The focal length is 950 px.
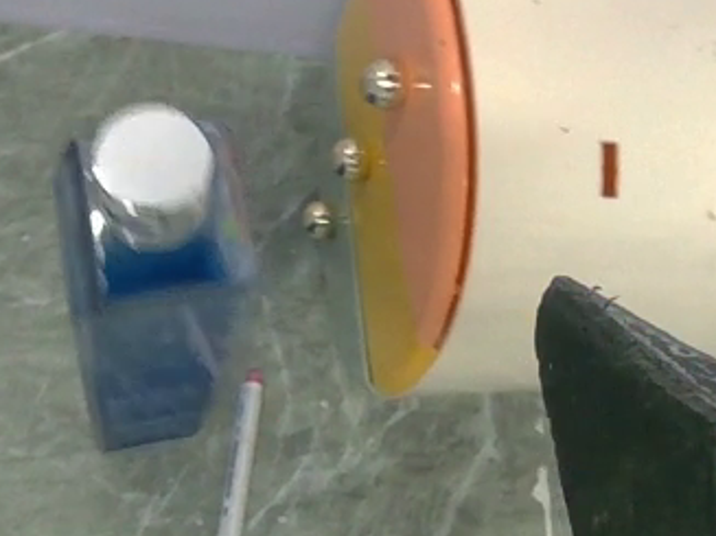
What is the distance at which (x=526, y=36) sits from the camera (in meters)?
0.379

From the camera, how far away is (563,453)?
0.138 meters

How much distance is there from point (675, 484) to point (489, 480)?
0.486 m

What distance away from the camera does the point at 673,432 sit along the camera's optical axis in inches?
3.94

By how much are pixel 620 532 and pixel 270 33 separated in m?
0.565

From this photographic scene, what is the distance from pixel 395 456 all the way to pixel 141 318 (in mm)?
275

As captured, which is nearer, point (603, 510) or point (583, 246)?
point (603, 510)

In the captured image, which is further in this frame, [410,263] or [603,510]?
[410,263]

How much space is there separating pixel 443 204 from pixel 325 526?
24.8cm

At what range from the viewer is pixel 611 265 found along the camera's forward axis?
39.1 centimetres

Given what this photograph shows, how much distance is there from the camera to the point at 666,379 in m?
0.103

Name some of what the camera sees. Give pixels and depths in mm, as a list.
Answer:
- pen (237, 469): 537 mm

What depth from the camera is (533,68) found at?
375mm

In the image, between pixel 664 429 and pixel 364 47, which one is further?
pixel 364 47

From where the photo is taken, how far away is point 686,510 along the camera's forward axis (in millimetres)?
98

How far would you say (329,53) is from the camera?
2.161 ft

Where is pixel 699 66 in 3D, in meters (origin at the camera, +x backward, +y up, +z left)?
(-0.397, 0.084, -0.142)

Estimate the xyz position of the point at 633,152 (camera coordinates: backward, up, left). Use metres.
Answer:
(-0.382, 0.047, -0.109)
